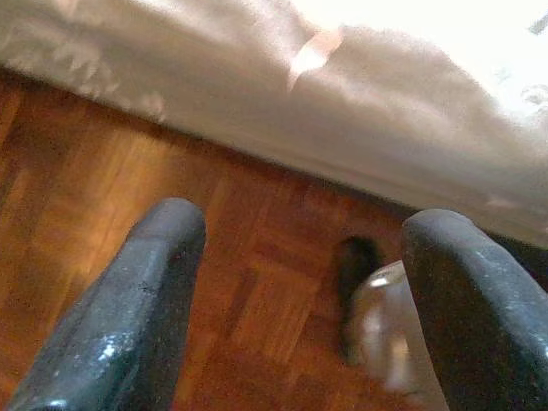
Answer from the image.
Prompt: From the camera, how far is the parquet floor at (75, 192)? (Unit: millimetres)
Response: The depth is 765 mm.

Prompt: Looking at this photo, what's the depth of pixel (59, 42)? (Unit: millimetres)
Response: It's roughly 387 mm from the lens.

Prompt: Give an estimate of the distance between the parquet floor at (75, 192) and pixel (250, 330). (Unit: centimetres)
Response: roughly 41.9 cm

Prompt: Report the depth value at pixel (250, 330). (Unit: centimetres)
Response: About 71.1 cm.

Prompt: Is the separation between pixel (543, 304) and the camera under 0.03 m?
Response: No

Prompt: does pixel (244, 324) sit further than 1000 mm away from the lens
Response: No

